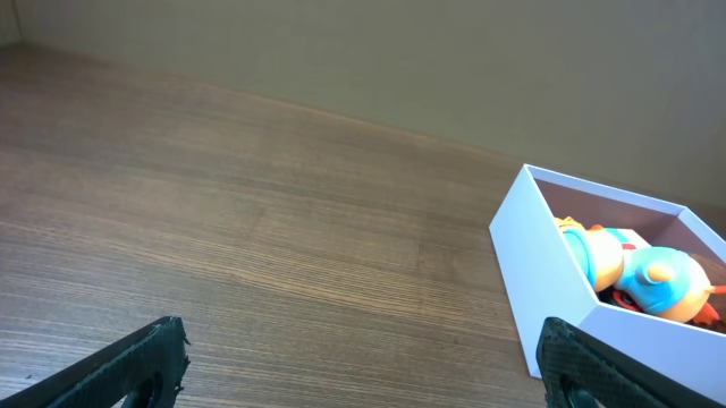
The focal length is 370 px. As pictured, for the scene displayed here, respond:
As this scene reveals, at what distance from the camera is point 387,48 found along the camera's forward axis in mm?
549

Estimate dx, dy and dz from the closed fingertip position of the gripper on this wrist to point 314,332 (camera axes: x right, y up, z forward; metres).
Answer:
(-0.036, -0.062, 0.181)

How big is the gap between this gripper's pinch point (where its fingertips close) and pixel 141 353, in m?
0.049

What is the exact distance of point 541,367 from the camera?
0.309 feet

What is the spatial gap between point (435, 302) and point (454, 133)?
0.369 meters

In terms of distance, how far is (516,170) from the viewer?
1.942ft

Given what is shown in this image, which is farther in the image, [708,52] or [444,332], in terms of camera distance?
[708,52]

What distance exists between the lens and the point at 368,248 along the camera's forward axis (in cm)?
36.5

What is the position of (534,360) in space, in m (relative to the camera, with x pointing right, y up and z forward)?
(0.135, -0.123, 0.288)

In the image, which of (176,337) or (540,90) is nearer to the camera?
(176,337)

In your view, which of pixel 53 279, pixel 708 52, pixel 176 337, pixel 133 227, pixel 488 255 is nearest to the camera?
pixel 176 337

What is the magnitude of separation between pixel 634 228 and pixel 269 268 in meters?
0.404

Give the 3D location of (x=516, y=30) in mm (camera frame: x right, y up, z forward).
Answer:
(218, 249, 520)

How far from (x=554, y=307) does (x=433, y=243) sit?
14.0 centimetres

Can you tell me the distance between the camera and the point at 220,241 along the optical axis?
328 mm

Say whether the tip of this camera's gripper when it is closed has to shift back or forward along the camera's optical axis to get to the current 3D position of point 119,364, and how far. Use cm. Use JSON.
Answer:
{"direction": "back", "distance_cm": 2.5}

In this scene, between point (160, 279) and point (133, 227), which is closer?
point (160, 279)

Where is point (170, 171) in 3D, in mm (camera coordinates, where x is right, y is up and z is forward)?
(-206, 36, 393)

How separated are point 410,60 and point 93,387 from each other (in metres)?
0.565

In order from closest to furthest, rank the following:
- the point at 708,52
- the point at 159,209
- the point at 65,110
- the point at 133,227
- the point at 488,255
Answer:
the point at 133,227, the point at 159,209, the point at 488,255, the point at 65,110, the point at 708,52

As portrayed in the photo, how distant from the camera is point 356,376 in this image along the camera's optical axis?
25.6 centimetres

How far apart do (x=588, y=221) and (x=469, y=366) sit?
244 mm

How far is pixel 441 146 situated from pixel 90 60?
570 millimetres

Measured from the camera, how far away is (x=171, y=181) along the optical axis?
38.0 centimetres

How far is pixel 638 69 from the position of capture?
537mm

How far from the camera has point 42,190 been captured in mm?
329

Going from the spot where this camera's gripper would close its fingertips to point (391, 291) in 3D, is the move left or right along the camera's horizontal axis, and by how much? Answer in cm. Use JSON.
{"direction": "right", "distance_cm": 2.6}
